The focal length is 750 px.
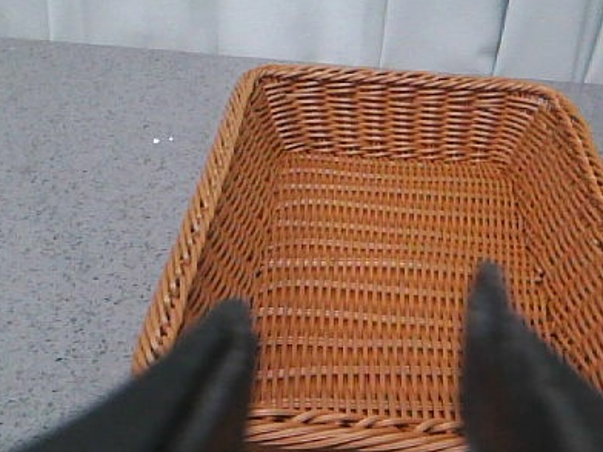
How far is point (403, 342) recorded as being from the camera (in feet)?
1.322

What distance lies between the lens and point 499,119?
1.801 ft

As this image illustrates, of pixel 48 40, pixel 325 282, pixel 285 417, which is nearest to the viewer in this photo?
pixel 285 417

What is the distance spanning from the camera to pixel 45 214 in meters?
0.504

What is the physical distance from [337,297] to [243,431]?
1.064ft

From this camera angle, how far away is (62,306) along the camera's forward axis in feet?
1.422

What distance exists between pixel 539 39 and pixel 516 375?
0.674 metres

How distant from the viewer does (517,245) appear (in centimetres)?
47.7

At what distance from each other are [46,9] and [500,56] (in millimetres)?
431

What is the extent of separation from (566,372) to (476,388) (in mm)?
21

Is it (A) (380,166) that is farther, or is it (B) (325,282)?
(A) (380,166)

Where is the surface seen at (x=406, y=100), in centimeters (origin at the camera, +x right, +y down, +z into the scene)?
(7.8, -9.3, 55.0)

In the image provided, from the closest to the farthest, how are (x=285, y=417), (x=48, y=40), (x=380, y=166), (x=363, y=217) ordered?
(x=285, y=417) → (x=363, y=217) → (x=380, y=166) → (x=48, y=40)

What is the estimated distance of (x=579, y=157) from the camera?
46.3cm

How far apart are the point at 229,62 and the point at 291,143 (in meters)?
0.197

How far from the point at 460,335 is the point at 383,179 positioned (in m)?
0.162

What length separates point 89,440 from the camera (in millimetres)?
80

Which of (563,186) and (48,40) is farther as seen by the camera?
(48,40)

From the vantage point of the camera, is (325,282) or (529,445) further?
(325,282)

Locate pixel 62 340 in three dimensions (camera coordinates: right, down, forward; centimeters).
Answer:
(-12.3, 5.9, 41.1)

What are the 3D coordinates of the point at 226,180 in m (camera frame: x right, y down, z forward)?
(-0.042, -0.026, 0.434)

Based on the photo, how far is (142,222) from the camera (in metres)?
0.502

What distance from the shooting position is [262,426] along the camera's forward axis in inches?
11.22
